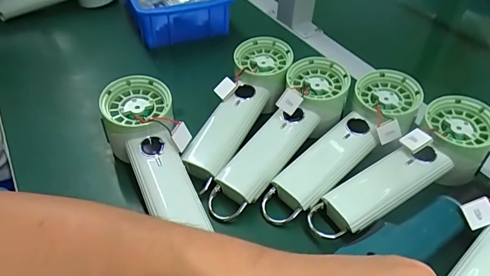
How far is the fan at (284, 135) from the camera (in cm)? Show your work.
Edge pixels: (335, 61), (226, 221)
Physical size ≈ 18.2 cm
Apparent size = √((335 − 226)² + (221 − 61)²) = 194 px
Focal length ≈ 370 px
Distance = focal length × physical size ÷ apparent size = 370 × 18.2 ÷ 194 = 34.7 cm
